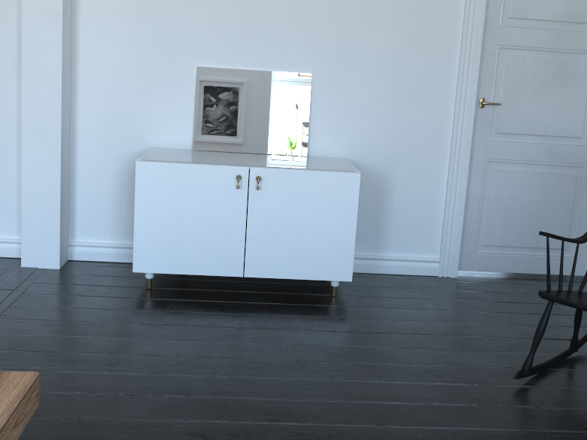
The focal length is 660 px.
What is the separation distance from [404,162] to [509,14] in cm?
112

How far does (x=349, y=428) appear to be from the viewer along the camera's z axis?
96.9 inches

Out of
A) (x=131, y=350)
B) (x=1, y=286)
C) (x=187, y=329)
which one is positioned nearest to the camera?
(x=131, y=350)

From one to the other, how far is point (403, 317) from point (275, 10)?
75.7 inches

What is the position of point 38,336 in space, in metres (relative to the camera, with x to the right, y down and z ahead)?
(-1.15, 0.52, 3.05)

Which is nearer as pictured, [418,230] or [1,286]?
[1,286]

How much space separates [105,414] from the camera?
2446mm

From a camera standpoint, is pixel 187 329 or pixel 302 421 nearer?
pixel 302 421

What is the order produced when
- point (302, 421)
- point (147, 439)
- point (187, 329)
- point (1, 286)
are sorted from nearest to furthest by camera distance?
1. point (147, 439)
2. point (302, 421)
3. point (187, 329)
4. point (1, 286)

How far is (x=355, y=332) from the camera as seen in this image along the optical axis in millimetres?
3337

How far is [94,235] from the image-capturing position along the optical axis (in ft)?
13.6

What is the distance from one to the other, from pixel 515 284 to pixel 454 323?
0.91m

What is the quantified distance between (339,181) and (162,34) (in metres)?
1.39

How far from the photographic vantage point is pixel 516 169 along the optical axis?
4.25 meters

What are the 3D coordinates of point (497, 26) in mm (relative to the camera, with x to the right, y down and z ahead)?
(1268, -1198, 4030)

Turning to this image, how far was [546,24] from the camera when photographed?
4051 millimetres

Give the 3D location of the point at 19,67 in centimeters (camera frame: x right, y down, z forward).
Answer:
(-163, -91, 387)

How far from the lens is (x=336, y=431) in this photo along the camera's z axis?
2.44 meters

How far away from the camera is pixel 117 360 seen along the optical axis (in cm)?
286

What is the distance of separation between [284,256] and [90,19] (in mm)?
1802

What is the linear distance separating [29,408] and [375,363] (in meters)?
2.04

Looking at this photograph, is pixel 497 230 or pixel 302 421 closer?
pixel 302 421

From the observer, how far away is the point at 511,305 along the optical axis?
3859 millimetres
